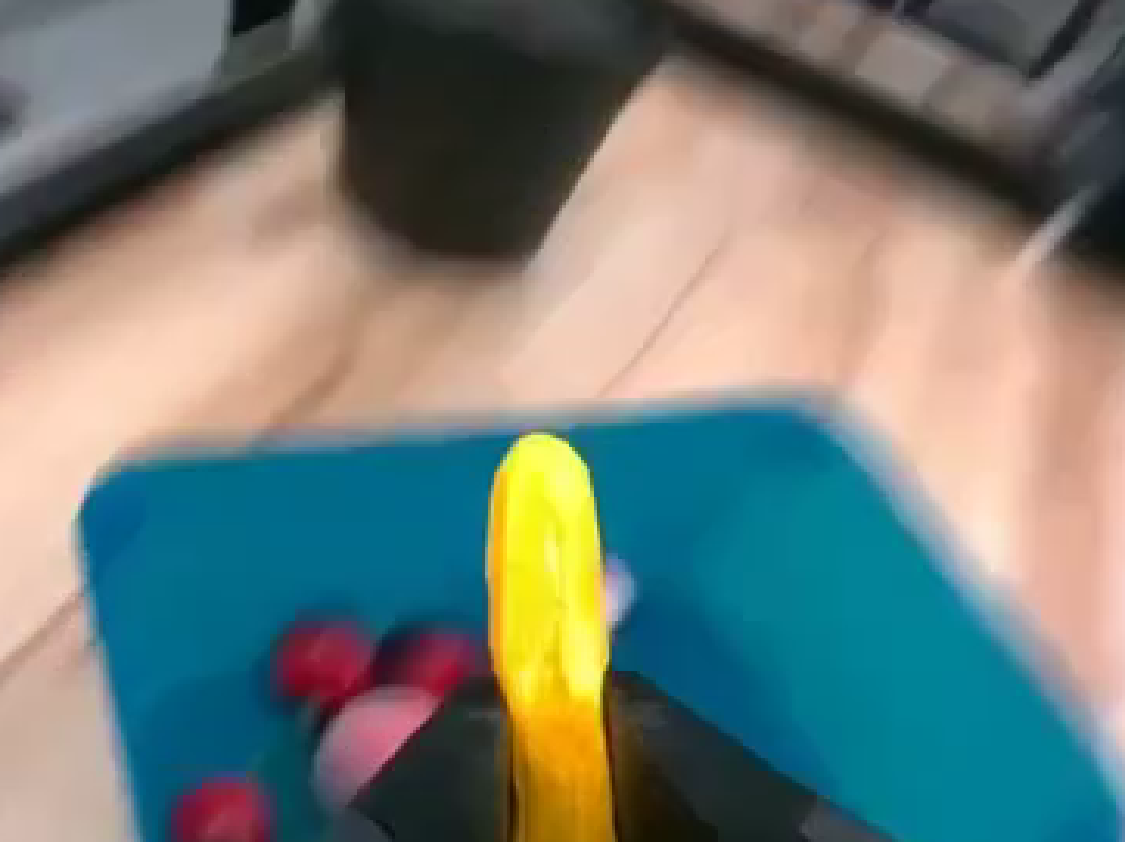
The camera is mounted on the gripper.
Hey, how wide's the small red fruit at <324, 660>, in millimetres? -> 23 mm
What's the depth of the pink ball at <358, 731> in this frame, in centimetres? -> 20.5 cm
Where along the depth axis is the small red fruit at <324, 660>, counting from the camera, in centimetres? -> 22.9 cm
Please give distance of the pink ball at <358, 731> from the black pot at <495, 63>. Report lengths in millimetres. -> 208 mm
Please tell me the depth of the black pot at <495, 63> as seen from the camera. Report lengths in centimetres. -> 30.0 cm
